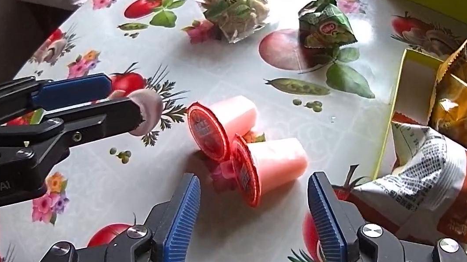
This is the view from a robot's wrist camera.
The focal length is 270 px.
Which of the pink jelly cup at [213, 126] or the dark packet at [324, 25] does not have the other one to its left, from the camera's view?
the pink jelly cup

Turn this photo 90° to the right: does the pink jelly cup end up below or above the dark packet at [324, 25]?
above

